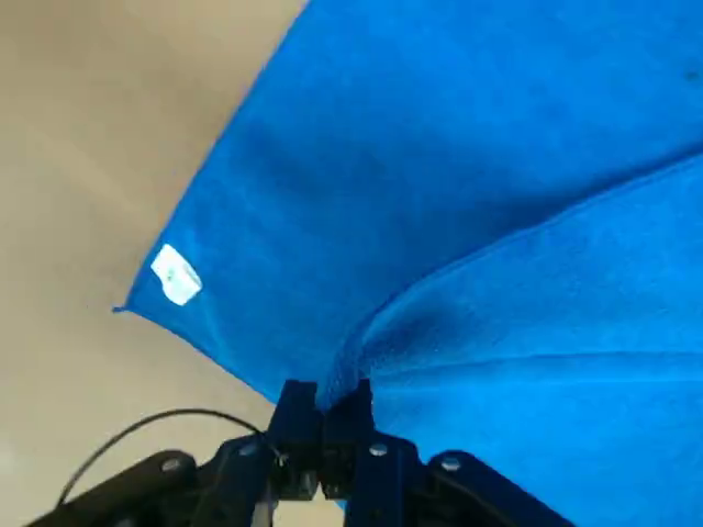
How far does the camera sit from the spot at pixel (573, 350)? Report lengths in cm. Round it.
22 centimetres.
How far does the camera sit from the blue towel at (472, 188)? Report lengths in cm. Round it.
22 centimetres.
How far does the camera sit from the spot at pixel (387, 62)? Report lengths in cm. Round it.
20 centimetres.
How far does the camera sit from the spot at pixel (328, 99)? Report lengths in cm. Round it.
21 centimetres.
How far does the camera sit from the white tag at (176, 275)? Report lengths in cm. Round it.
27 centimetres.
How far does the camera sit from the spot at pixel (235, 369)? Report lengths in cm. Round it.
29 centimetres.
